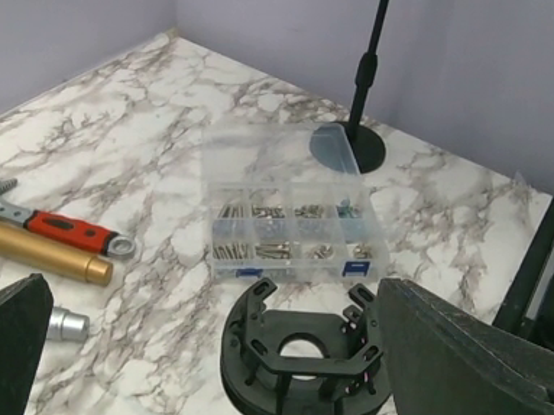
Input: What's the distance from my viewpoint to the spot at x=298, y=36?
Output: 37.6 inches
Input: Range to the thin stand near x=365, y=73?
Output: 29.7 inches
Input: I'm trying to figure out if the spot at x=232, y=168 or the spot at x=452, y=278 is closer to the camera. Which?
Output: The spot at x=452, y=278
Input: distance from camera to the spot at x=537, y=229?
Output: 29.9 inches
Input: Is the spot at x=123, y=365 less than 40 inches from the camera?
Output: Yes
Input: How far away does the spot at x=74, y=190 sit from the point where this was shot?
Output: 27.8 inches
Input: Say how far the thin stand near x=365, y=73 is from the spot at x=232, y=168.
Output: 8.5 inches
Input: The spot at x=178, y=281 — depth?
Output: 24.4 inches
